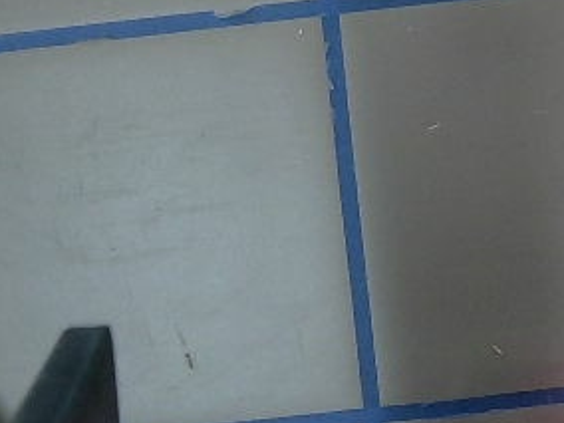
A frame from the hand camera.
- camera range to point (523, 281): 0.527 meters
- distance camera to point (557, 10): 0.494 meters
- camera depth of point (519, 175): 0.514 meters
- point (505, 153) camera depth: 0.512 meters
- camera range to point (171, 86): 0.515 meters
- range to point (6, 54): 0.516 meters
